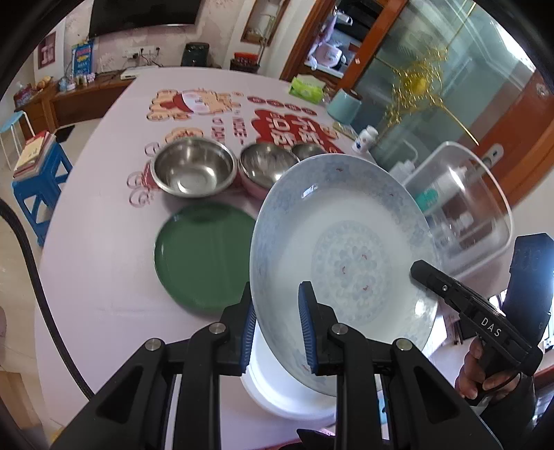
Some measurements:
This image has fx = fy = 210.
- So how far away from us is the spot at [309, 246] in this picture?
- 14.7cm
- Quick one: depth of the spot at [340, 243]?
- 15.7cm
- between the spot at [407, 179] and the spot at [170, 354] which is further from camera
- the spot at [407, 179]
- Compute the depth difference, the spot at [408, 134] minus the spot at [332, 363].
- 50.1cm
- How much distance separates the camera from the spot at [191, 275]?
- 28.2cm
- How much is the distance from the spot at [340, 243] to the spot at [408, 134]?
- 67.0cm
